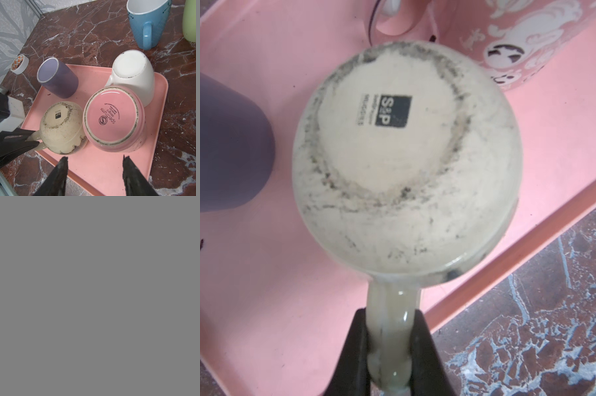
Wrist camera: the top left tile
- Determine how far the end effector tips are from the cream mug @ (59, 129). Answer in centimetres. A rough figure will do. Spell it out.
- twelve centimetres
- Determine how far the end effector tips are from the pink mug @ (110, 118). Answer in centimetres. A rough figure will do. Spell it out.
- six centimetres
